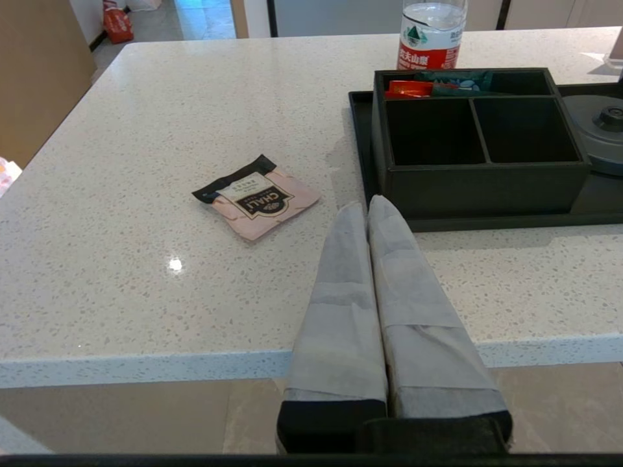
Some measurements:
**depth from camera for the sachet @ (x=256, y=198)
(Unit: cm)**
About 38.8cm

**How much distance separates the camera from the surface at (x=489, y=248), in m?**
About 0.335m

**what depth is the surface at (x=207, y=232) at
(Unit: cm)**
About 37.5cm

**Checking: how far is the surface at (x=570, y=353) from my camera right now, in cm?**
About 28.8cm

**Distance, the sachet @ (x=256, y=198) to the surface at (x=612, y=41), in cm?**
About 63.7cm

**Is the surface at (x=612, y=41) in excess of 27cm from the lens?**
Yes

